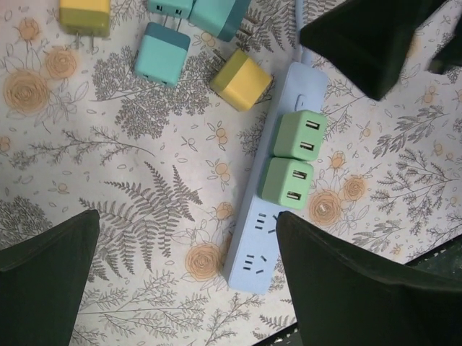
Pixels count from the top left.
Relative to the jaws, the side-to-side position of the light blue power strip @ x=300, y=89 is 0.106 meters to the right.
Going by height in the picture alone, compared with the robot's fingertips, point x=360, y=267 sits lower.
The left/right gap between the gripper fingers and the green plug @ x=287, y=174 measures 0.080 meters to the right.
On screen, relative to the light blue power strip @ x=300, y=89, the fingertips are lower.
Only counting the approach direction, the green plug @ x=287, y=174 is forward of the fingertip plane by 0.083 meters.
